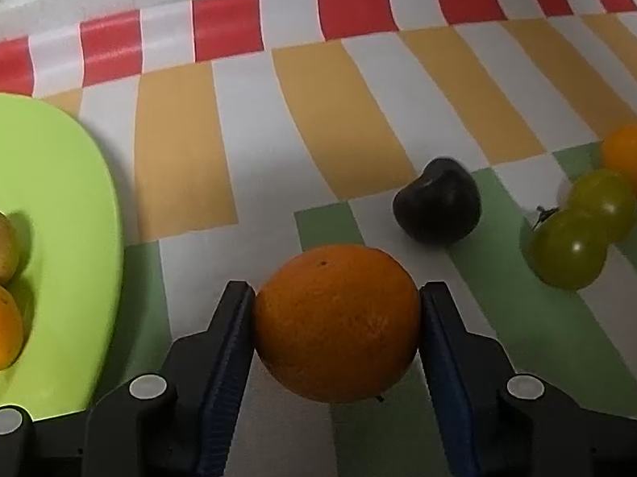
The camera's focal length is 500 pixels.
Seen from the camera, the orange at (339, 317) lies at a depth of 9.5 cm.
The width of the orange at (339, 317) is 3.5 cm.
